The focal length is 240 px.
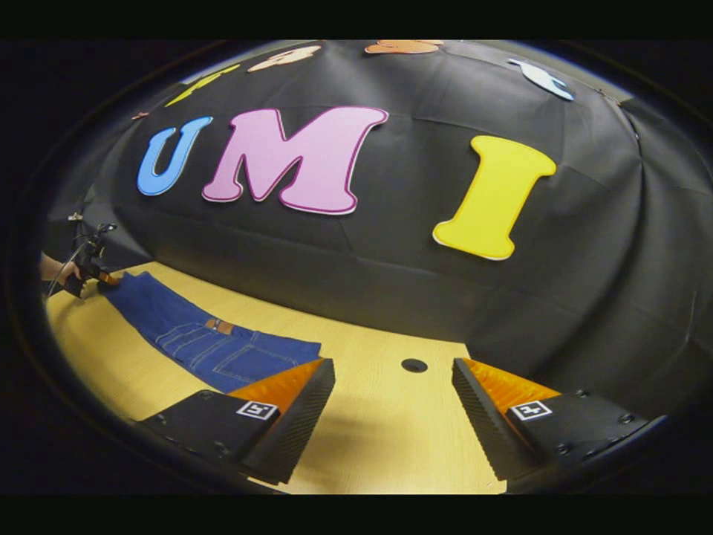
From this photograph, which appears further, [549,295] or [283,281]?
[283,281]

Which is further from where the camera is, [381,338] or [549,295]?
[381,338]

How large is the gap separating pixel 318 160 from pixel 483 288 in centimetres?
42.6

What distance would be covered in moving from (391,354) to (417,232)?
0.940ft

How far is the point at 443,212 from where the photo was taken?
377mm

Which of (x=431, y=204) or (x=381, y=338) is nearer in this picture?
(x=431, y=204)

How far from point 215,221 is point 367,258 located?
37.3 centimetres

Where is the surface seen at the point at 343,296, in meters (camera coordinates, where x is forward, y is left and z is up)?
(0.504, 0.029, -0.071)

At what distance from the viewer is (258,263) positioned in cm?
50.6

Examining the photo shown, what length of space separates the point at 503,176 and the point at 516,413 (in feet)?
1.314

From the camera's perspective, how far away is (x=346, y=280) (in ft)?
1.581

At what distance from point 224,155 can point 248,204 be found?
0.508 ft

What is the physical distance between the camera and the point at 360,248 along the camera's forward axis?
1.454 ft

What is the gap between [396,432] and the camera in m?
0.262

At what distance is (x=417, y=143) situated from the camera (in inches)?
13.69

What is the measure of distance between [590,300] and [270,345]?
0.658 metres

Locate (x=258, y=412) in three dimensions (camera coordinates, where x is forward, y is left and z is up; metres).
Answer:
(0.066, 0.039, -0.059)

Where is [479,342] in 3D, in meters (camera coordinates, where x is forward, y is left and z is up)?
(0.489, -0.294, -0.208)

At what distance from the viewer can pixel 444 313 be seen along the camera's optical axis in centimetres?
47.3

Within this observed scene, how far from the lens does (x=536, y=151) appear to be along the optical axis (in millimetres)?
280

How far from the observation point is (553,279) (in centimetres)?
34.9
